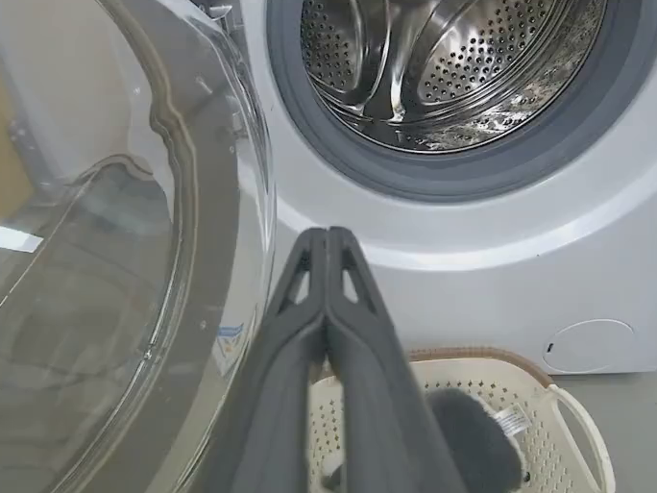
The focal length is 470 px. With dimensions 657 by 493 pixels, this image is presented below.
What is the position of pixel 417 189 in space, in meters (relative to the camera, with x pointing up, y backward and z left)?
(0.060, -0.491, -0.093)

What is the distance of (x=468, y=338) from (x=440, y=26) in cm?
48.4

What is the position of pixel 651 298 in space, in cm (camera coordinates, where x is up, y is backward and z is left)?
(-6.2, -54.7, -38.4)

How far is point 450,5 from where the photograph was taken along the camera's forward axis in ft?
2.28

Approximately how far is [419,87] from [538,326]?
444 millimetres

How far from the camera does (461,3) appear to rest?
27.09 inches

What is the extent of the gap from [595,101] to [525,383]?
1.007 feet

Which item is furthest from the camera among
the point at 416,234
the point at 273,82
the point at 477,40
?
the point at 477,40

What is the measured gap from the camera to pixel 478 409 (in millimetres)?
515

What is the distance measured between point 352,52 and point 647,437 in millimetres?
701

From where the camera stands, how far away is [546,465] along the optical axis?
0.49 metres

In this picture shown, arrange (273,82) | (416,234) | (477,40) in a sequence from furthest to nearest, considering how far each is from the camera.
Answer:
(477,40) → (416,234) → (273,82)

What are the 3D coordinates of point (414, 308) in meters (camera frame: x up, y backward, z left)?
(-0.074, -0.571, -0.103)

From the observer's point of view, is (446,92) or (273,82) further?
(446,92)

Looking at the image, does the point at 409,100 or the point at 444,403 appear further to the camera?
the point at 409,100

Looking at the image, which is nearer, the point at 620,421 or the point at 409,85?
the point at 620,421

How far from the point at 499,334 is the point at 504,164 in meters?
0.24

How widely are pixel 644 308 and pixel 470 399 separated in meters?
0.25

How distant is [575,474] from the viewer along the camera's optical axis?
1.490 feet

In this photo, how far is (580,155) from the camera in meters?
0.45

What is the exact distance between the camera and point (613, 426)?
2.041ft

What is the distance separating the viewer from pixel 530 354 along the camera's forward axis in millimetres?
622

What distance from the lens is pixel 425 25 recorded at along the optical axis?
28.62 inches
